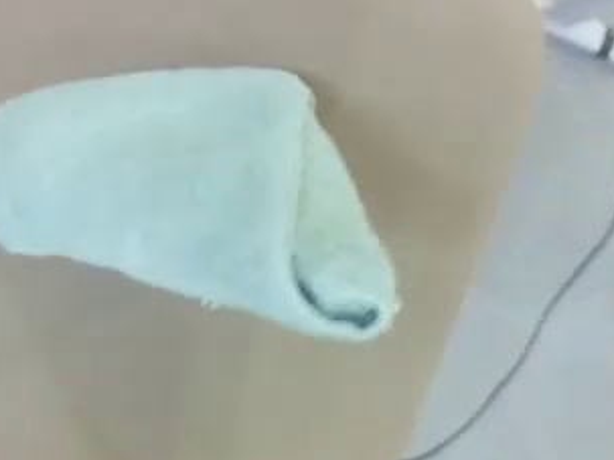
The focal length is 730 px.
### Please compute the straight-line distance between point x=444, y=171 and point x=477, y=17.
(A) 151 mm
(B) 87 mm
(B)

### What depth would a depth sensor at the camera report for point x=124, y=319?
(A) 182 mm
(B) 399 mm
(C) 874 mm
(B)

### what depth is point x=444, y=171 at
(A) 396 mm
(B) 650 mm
(A)

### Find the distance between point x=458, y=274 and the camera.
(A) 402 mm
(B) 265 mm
(A)

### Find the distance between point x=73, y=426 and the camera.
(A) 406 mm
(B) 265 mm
(A)

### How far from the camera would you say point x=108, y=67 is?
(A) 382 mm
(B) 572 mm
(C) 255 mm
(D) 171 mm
(A)

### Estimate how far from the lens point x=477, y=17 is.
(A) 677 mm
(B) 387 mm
(B)

